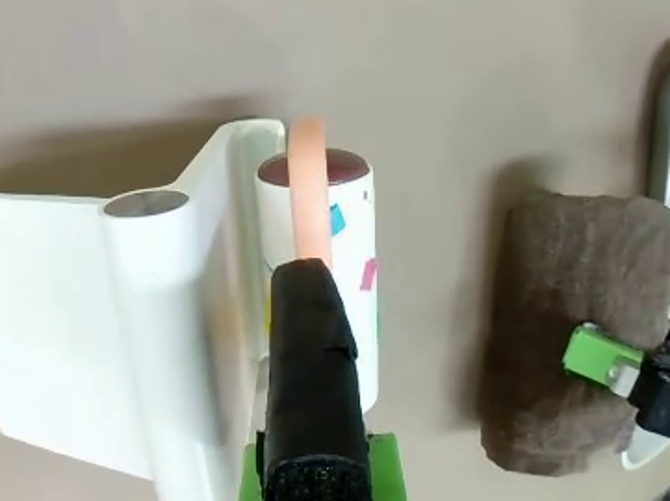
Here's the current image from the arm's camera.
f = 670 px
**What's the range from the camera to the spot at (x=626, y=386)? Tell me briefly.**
The distance between the lens and the spot at (x=626, y=386) is 30.4 cm.

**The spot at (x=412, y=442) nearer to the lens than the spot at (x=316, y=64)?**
No.

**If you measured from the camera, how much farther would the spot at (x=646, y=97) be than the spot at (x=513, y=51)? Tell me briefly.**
The extra depth of the spot at (x=646, y=97) over the spot at (x=513, y=51) is 8.5 cm.

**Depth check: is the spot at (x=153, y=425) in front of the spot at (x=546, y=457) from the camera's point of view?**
Yes.

